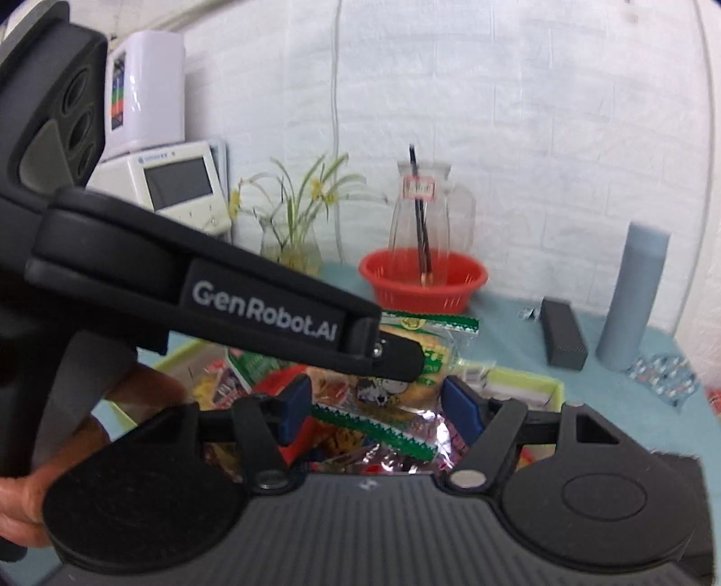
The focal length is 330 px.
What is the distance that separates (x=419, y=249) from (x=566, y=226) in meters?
0.24

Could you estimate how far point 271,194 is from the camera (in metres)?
0.67

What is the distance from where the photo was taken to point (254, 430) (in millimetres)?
75

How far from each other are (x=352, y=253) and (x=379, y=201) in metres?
0.12

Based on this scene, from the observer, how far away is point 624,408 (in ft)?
0.93

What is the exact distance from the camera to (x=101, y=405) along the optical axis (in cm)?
27.6

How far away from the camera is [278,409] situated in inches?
3.84

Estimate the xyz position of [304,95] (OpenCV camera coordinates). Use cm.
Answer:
(-13.1, -39.4, 55.3)

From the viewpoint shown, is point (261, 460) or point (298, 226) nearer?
point (261, 460)

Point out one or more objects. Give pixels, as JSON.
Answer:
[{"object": "bun packet", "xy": [433, 356]}, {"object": "foil packet", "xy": [415, 455]}]

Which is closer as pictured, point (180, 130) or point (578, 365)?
point (578, 365)

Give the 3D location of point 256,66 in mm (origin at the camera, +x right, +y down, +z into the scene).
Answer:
(-248, -501, 564)

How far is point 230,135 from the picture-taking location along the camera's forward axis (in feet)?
2.16

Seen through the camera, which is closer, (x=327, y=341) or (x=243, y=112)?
(x=327, y=341)

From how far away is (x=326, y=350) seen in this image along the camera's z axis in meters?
0.08

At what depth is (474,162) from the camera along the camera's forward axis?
0.49 meters

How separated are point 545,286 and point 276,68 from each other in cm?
66.6

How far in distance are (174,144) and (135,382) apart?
735mm
